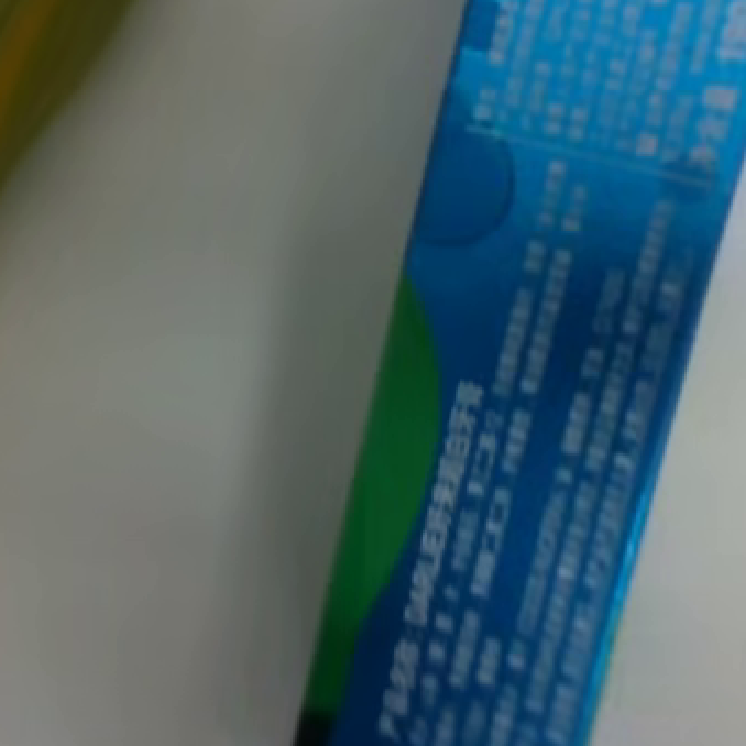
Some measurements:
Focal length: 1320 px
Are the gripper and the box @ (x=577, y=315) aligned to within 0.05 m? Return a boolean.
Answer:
true
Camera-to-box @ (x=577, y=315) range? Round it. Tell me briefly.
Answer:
Roughly 0.18 m from the viewpoint.
